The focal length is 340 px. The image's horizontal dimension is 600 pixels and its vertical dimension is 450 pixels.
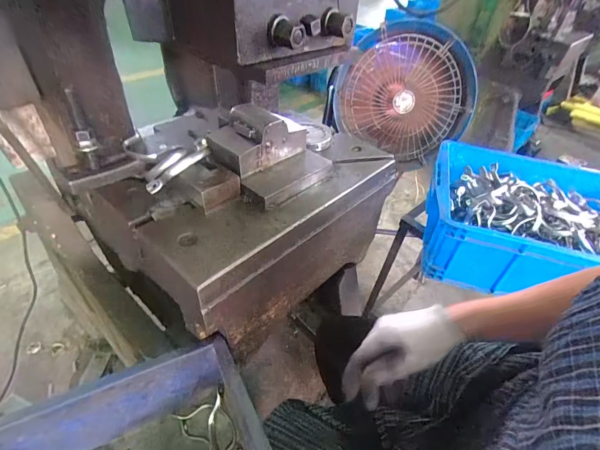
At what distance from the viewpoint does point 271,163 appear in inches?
20.89

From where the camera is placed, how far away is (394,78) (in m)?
1.06

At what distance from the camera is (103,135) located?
1.732 ft

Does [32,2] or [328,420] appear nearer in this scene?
[32,2]

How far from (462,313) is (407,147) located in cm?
85.2

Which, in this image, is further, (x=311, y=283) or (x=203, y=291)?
(x=311, y=283)

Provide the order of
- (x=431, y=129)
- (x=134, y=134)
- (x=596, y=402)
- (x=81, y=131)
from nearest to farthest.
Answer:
(x=596, y=402) < (x=81, y=131) < (x=134, y=134) < (x=431, y=129)

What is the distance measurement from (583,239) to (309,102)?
7.011ft

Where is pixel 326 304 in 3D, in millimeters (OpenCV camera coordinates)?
(95, 275, 1167)

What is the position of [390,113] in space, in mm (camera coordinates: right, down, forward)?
(316, -386, 1145)

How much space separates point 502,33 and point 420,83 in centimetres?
78.1

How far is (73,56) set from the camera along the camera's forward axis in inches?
17.90

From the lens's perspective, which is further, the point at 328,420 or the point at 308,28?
the point at 328,420

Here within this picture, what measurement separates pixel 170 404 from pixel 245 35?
20.26 inches

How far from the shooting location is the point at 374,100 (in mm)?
1082

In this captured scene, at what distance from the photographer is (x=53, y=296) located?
1261 mm

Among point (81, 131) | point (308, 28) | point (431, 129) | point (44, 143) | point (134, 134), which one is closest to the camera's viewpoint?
point (308, 28)

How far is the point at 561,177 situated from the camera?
0.78 m

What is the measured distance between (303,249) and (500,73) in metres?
1.54

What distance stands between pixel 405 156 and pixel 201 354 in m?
0.92

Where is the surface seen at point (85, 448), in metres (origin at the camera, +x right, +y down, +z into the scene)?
(-0.296, 0.309, 0.485)

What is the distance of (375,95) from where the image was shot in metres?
1.07

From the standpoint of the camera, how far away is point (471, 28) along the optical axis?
1323 millimetres
